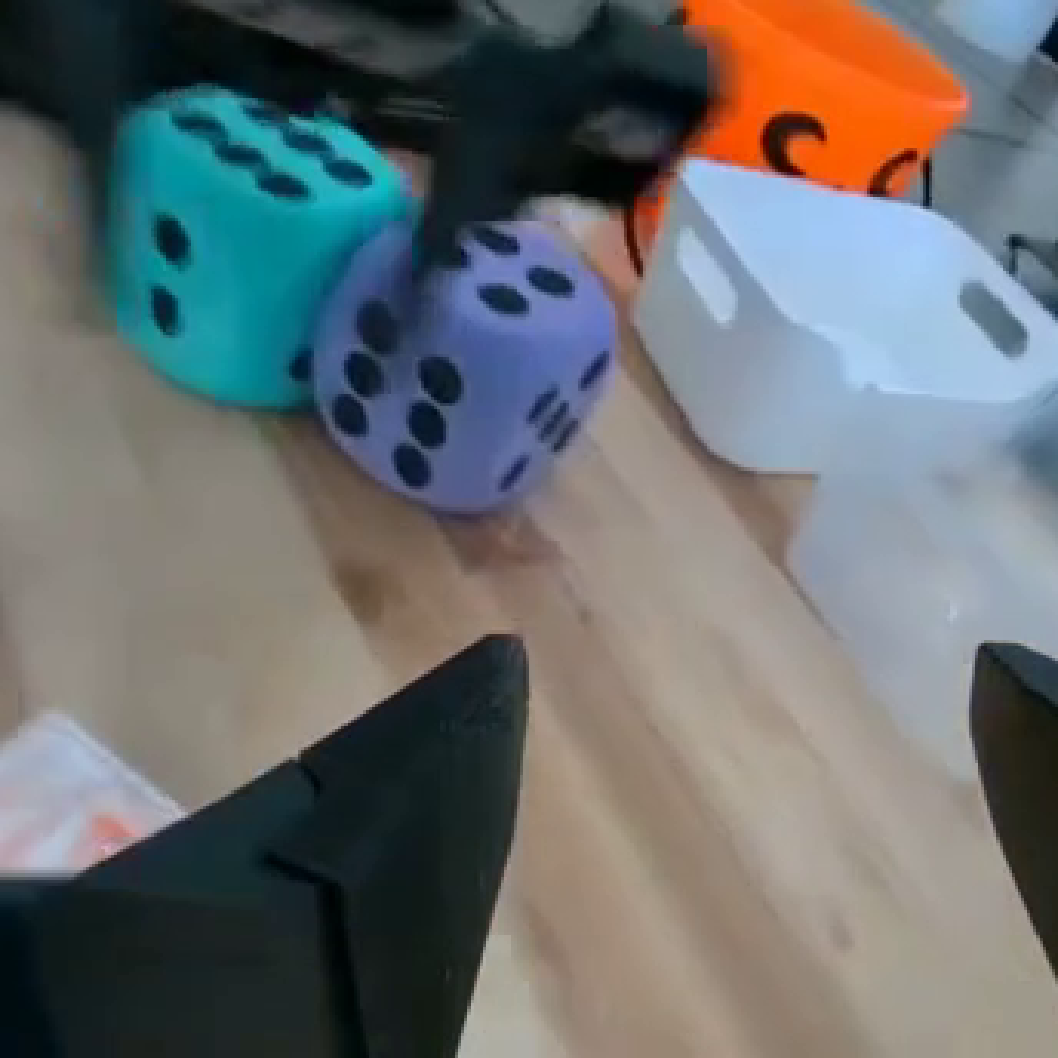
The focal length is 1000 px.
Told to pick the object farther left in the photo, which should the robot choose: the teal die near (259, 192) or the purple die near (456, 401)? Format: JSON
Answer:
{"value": "the teal die"}
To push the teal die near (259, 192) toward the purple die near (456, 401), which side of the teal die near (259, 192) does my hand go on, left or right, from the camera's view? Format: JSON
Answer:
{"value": "left"}
